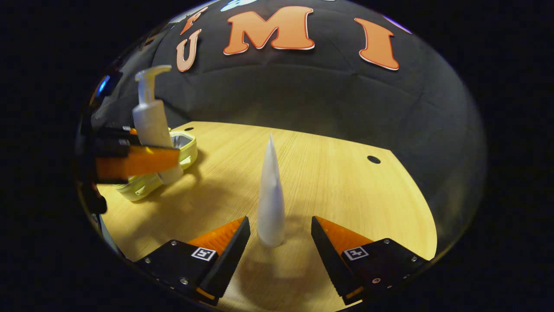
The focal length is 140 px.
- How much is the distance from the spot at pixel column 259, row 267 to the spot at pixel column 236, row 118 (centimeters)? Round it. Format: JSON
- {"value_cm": 67}
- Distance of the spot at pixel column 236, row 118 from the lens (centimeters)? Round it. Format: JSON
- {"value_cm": 63}
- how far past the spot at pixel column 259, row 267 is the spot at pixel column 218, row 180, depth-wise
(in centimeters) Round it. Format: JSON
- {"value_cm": 15}
